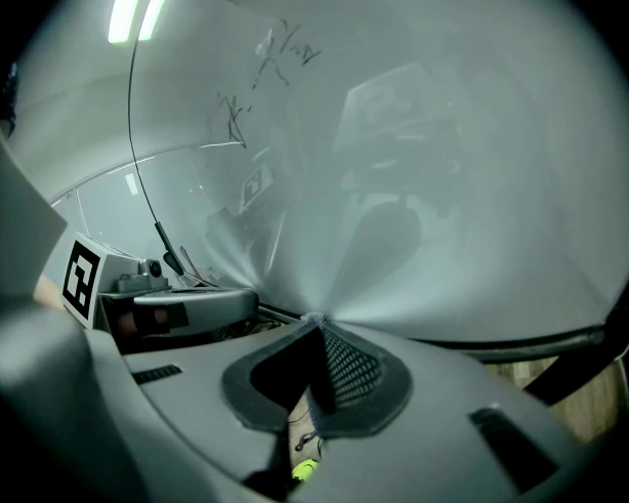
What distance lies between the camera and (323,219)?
0.110 m

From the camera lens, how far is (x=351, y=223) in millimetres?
103

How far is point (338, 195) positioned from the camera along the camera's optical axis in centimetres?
10.2

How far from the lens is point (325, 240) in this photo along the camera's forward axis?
4.41 inches

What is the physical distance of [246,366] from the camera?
52 mm

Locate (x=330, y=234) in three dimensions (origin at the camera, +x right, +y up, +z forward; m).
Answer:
(0.011, 0.012, 0.110)

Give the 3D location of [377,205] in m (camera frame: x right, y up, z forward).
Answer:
(0.041, 0.030, 0.095)

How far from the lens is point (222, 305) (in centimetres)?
11.7

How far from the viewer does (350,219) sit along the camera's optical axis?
0.338 feet

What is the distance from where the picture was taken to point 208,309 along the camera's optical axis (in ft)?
0.353

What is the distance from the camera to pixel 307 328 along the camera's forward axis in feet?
0.316

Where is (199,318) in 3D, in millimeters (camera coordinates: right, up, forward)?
(-91, -53, 102)
